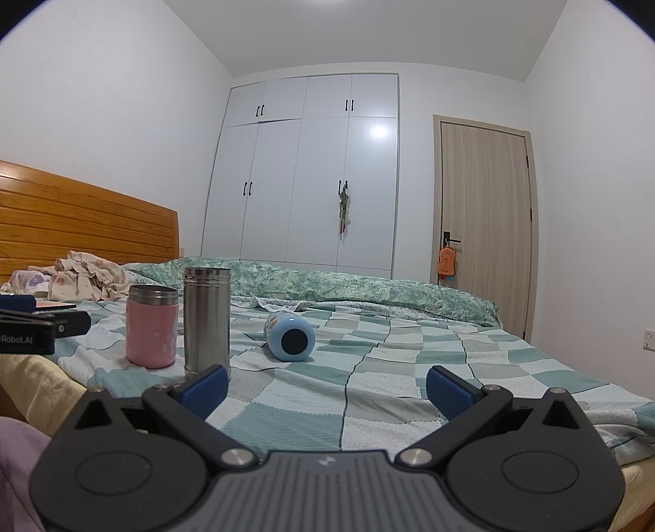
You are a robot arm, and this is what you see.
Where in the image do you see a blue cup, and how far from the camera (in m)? (290, 336), 0.51 metres
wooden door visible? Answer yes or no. yes
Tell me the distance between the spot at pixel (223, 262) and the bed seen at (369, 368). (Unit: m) Approximately 1.23 metres.
